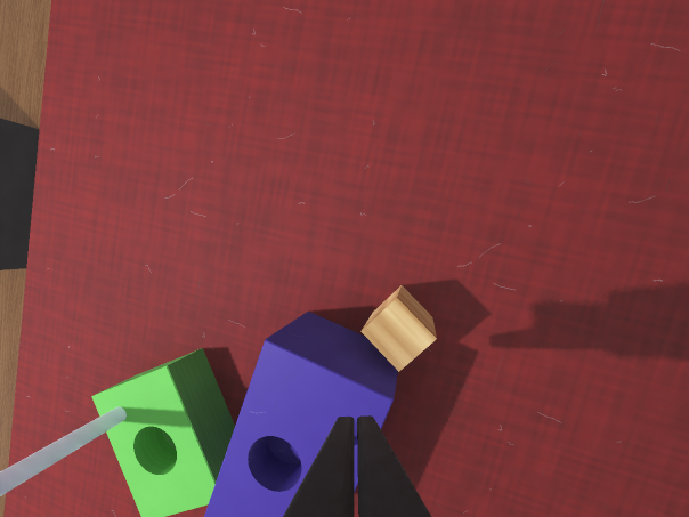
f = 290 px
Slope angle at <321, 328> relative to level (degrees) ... 90
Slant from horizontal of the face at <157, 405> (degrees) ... 0
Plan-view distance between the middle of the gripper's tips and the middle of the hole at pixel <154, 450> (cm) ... 14.0
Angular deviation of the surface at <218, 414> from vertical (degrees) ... 0
